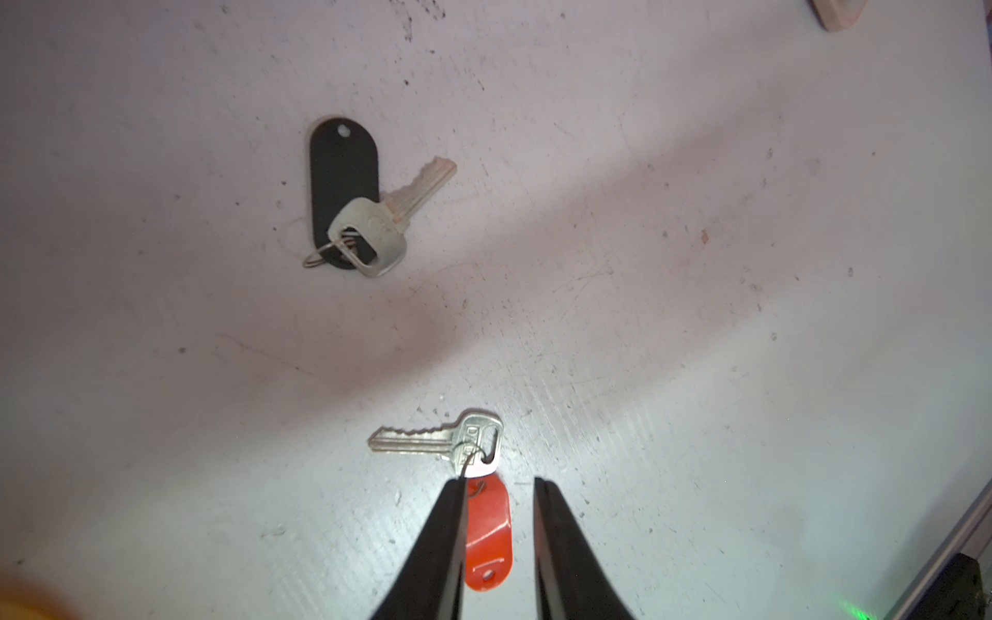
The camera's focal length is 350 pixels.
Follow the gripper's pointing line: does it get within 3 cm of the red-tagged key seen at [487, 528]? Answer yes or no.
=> No.
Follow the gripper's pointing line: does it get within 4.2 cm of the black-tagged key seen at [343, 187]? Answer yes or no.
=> No.
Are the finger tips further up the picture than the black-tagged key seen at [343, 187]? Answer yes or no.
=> No.
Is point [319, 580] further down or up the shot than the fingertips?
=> Down.
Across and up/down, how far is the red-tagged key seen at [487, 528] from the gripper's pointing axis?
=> Left by 0.4 cm, down by 5.9 cm.
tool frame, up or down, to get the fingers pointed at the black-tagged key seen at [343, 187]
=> Up.
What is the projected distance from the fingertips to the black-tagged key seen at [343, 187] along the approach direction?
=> 6.6 cm.
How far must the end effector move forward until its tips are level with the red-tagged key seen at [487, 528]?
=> 3.0 cm.
